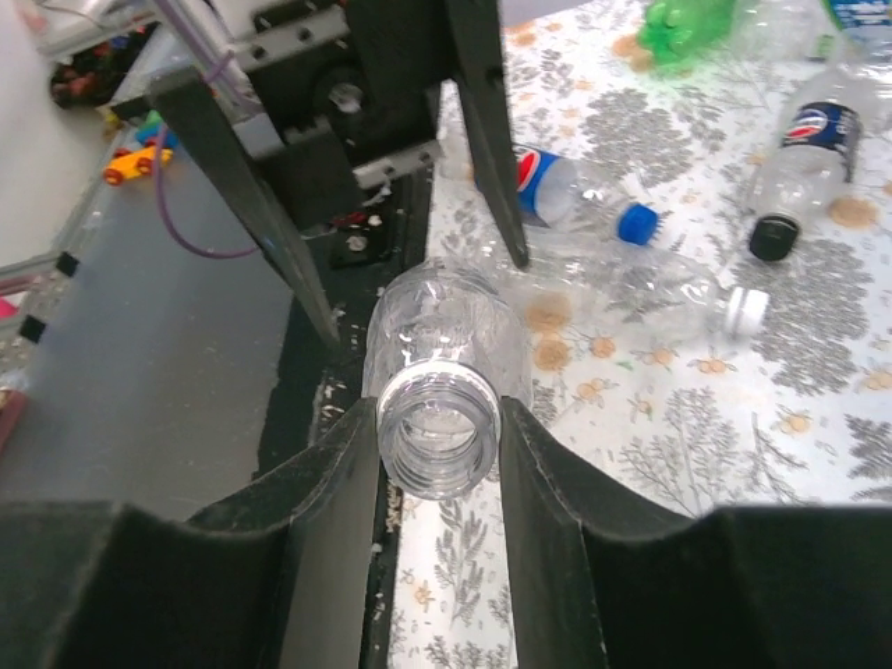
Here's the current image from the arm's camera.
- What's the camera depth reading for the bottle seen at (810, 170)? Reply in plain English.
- 38.0 centimetres.
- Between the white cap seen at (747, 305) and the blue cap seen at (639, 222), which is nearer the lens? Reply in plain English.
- It's the white cap.
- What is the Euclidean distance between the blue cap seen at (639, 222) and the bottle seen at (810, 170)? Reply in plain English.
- That's roughly 11.8 centimetres.
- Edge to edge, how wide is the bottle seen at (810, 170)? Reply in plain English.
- About 5.4 centimetres across.
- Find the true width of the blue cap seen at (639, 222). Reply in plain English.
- It measures about 2.9 centimetres.
